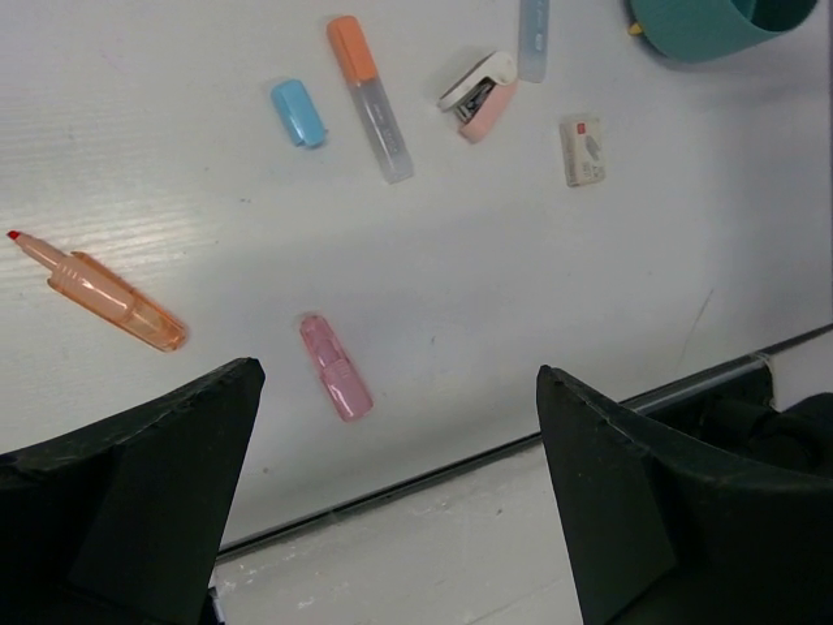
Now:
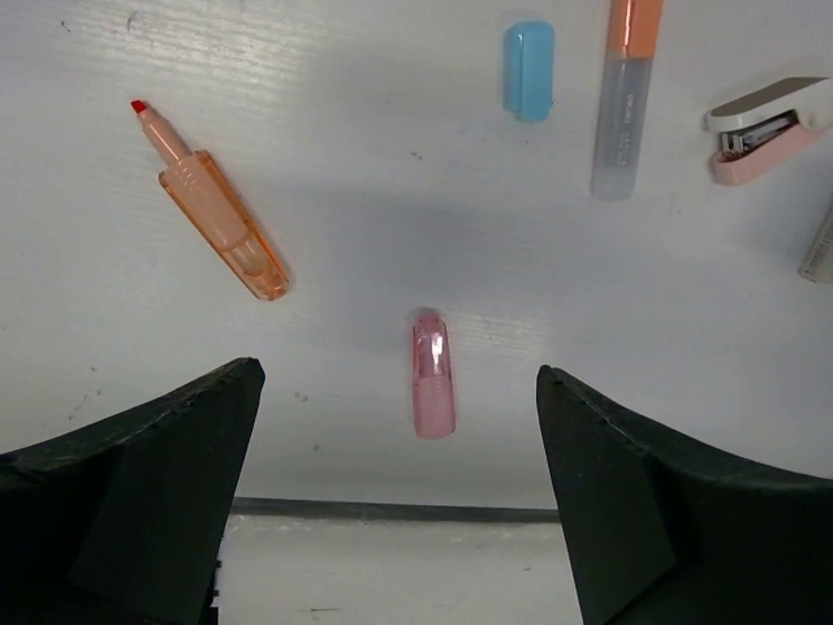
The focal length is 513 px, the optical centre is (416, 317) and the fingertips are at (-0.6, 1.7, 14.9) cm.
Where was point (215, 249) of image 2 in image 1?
[113, 322]
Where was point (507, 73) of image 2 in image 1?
[283, 121]
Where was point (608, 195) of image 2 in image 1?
[399, 178]
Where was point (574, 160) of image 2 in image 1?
[363, 163]
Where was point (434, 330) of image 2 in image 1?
[316, 325]
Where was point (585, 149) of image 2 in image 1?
[365, 152]
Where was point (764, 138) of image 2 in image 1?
[481, 100]
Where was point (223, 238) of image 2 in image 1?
[116, 310]
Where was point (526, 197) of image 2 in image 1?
[341, 201]
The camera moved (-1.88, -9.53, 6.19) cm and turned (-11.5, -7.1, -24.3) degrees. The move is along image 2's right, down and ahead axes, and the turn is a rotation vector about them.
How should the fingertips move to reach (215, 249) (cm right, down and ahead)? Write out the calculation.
Match in image 1: (113, 322)
Lens distortion: small
With the camera's turn undone = (113, 322) rotated by (11.5, 7.1, 24.3) degrees = (226, 113)
Disparity in y = 113 - 249 = -136 px
Pixels from centre = 113 - 317 = -204 px
Depth = (focal length × move down - pixels from centre × move ahead) / disparity = (513 × (-9.53) - (-204) × 6.19) / (-136) = (-4888.89 - (-1262.76)) / (-136) = -3626.13 / (-136) = 26.7 cm
Right of the camera = (x - centre x) × depth / focal length = (215 - 416) × 26.7 / 513 = -10.5 cm
Down from the camera = (y - centre y) × depth / focal length = (249 - 317) × 26.7 / 513 = -3.5 cm
From the fingertips = (right, down, depth) - fingertips = (-10.5, -3.5, 26.7) - (-0.6, 1.7, 14.9) = (-9.9, -5.2, 11.8) cm
Between the fingers? no
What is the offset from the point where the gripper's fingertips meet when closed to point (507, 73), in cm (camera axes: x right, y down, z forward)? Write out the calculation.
Match in image 1: (283, 121)
Lens distortion: small
With the camera's turn undone = (283, 121) rotated by (11.5, 7.1, 24.3) degrees = (460, -31)
Disparity in y = -31 - 73 = -104 px
Pixels from centre = -31 - 317 = -348 px
Depth = (focal length × move down - pixels from centre × move ahead) / disparity = (513 × (-9.53) - (-348) × 6.19) / (-104) = (-4888.89 - (-2154.12)) / (-104) = -2734.77 / (-104) = 26.3 cm
Right of the camera = (x - centre x) × depth / focal length = (507 - 416) × 26.3 / 513 = 4.7 cm
Down from the camera = (y - centre y) × depth / focal length = (73 - 317) × 26.3 / 513 = -12.5 cm
From the fingertips = (right, down, depth) - fingertips = (4.7, -12.5, 26.3) - (-0.6, 1.7, 14.9) = (5.3, -14.2, 11.4) cm
Between the fingers? no
